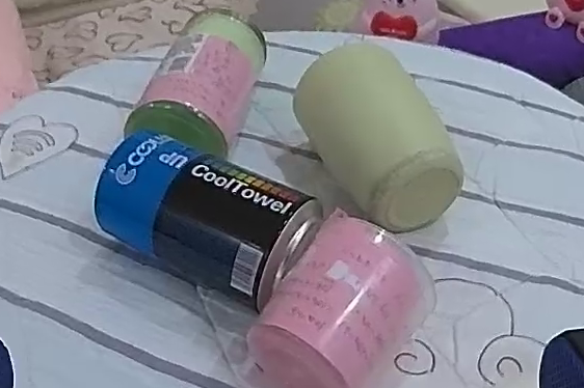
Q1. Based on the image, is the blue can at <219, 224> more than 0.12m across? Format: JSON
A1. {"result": false}

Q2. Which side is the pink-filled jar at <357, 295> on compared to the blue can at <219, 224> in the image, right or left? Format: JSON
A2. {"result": "right"}

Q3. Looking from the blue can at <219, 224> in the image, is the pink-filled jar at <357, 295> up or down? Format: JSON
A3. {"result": "down"}

